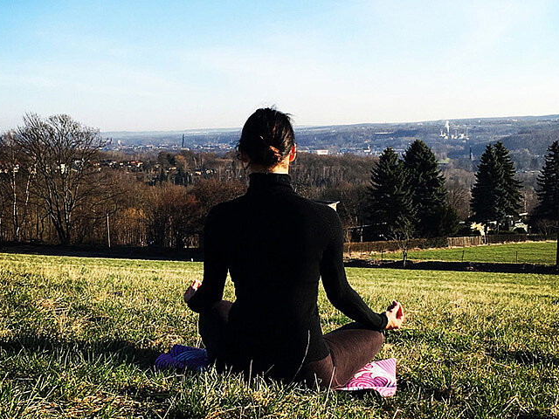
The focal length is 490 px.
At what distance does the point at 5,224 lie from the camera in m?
46.0

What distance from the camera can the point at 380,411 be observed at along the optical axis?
2660 mm

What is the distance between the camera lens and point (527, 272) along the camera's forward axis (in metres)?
35.7

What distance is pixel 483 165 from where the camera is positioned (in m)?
57.5

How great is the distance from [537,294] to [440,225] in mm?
39125

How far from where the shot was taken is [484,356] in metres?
4.09

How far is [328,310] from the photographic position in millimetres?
6002

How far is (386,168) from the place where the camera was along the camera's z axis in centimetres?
5155

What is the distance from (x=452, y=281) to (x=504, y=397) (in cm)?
2336

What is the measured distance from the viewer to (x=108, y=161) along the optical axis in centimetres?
7675

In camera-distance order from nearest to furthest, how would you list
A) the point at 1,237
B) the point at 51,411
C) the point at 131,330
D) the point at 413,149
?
1. the point at 51,411
2. the point at 131,330
3. the point at 1,237
4. the point at 413,149

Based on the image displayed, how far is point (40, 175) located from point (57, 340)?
4480cm

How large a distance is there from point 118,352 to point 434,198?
54109 mm

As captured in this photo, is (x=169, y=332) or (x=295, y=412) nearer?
(x=295, y=412)

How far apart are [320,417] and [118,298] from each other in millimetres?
3694

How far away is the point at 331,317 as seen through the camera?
561cm

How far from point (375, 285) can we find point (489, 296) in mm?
3630

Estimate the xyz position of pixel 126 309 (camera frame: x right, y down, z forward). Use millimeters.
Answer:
(-1505, 982, 4798)

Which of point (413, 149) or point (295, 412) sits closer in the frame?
point (295, 412)

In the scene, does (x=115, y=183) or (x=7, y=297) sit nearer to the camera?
(x=7, y=297)

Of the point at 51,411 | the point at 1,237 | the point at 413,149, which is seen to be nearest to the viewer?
the point at 51,411

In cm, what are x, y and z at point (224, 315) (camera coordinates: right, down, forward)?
(-36, 69, 316)

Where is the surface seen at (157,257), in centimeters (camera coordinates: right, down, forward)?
(-1075, 428, 4308)
